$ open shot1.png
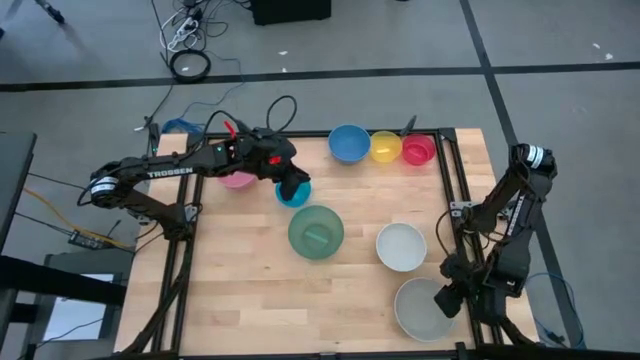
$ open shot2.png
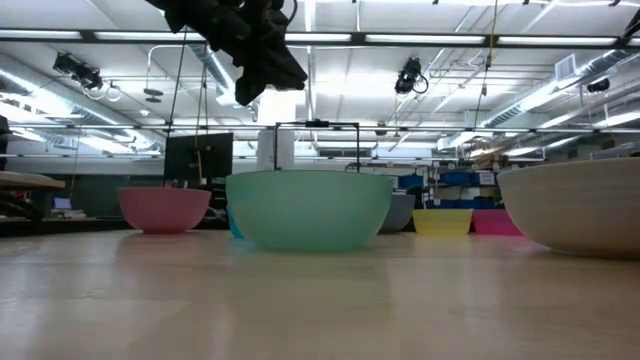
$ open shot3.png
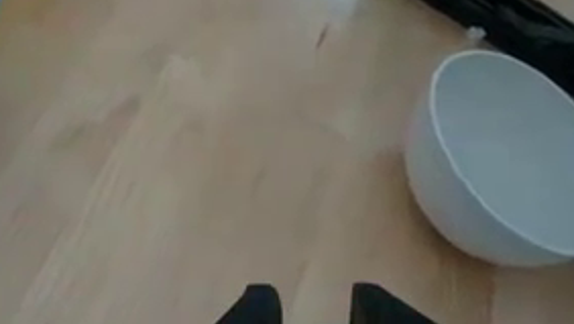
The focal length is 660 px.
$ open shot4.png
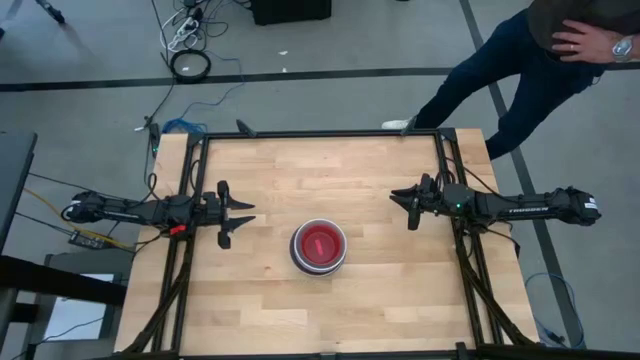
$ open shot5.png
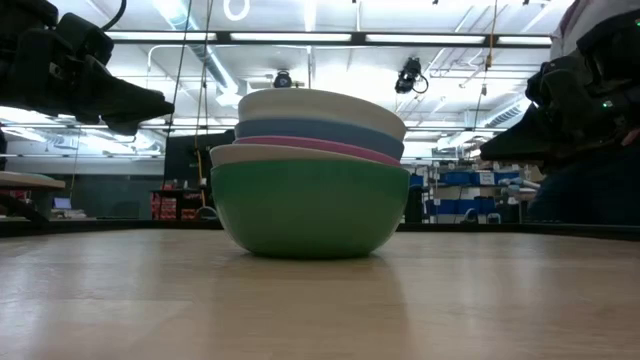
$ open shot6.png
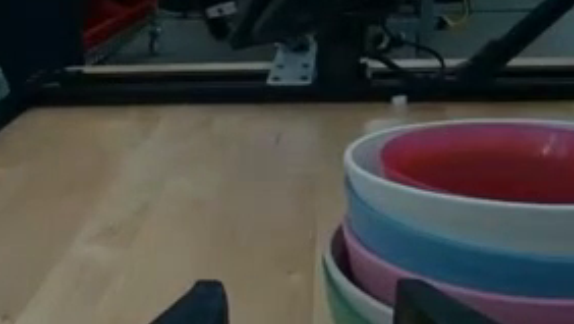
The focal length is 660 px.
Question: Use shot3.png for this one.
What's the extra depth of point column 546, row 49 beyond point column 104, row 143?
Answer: 0.232 m.

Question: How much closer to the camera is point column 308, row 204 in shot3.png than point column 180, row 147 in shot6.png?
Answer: 0.227 m.

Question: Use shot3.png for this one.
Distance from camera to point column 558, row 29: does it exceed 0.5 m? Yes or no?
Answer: Yes.

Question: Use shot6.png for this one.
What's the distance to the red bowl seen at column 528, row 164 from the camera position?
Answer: 0.335 m.

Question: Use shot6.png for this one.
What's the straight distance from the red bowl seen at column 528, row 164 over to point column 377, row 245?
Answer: 0.113 m.

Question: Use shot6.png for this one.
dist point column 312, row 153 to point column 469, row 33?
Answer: 3.416 m.

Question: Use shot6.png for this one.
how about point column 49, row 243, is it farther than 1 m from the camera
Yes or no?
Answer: No.

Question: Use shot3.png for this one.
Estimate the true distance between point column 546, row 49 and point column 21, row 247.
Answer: 0.484 m.

